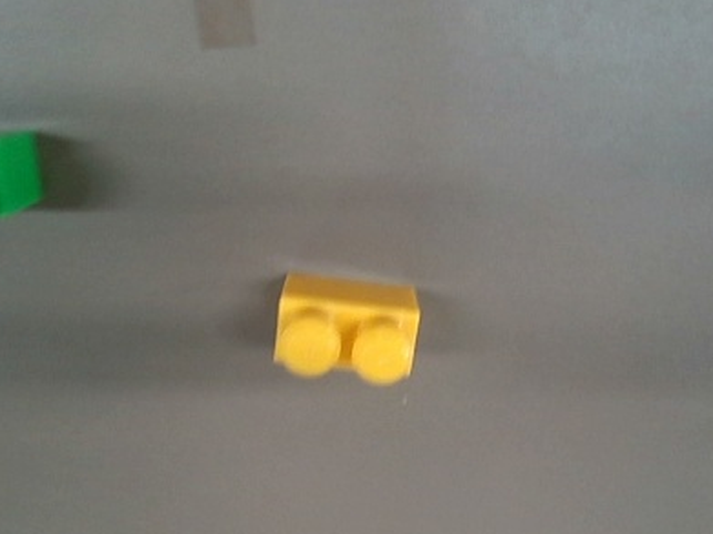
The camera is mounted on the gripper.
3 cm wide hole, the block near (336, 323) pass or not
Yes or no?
no
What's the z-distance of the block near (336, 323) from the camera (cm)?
31.4 cm
